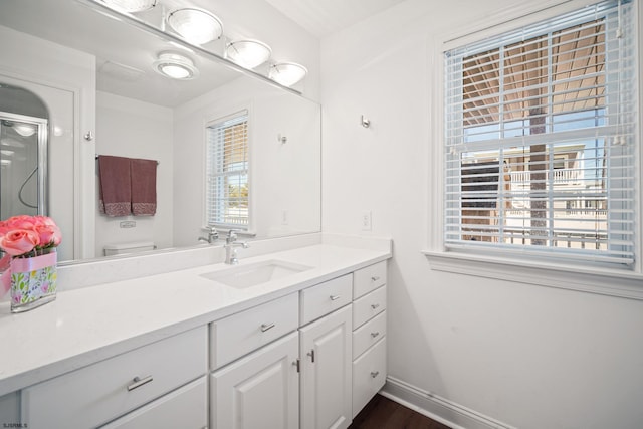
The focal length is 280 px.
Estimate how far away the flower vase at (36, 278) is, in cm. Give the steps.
Endpoints: (56, 252), (12, 312)
True size ≈ 22.8 cm
Size in pixels = √((56 − 12)² + (312 − 252)²) = 74 px
Distance from the camera = focal length × true size / size in pixels = 280 × 22.8 / 74 = 86.3 cm
